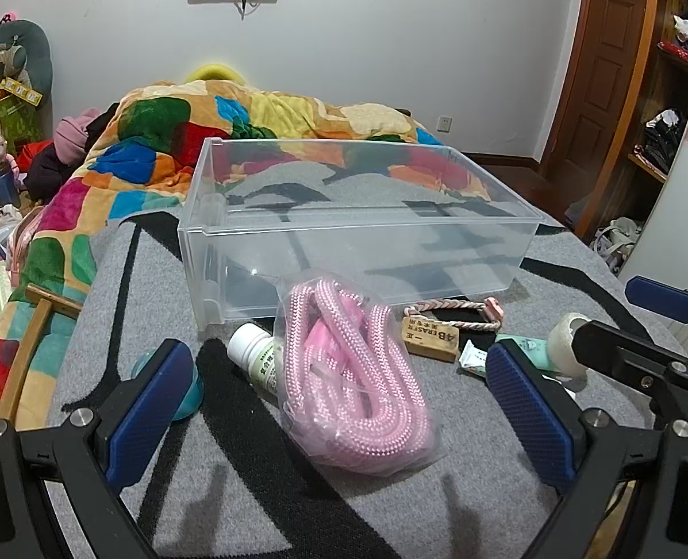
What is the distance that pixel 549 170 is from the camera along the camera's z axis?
2159mm

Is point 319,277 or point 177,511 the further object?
point 319,277

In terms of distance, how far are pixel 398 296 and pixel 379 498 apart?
0.467 ft

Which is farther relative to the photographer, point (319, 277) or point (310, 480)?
point (319, 277)

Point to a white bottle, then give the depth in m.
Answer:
[257, 359], 0.179 m

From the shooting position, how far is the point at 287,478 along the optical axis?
0.495ft

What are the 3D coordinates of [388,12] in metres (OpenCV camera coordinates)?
(0.231, -1.331, 1.398)

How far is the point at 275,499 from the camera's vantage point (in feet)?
0.462

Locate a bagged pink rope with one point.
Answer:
(356, 377)

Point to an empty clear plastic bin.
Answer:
(356, 266)

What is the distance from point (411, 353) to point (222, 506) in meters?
0.146

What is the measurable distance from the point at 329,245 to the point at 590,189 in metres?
2.336

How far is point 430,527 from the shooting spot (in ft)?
0.441

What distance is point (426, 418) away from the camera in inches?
6.34

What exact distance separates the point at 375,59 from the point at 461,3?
2.067 feet

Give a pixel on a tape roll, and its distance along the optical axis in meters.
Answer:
(563,341), 0.195 meters

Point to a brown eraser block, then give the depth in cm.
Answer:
[428,339], 22.1 cm

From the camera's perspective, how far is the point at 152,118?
59.0 cm

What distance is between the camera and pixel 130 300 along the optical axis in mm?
223

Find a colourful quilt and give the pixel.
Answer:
(195, 141)

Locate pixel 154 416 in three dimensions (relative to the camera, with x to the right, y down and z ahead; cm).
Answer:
(-4.9, 3.7, 7.8)

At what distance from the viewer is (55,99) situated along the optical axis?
3.781ft

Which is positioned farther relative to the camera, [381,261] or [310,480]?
[381,261]
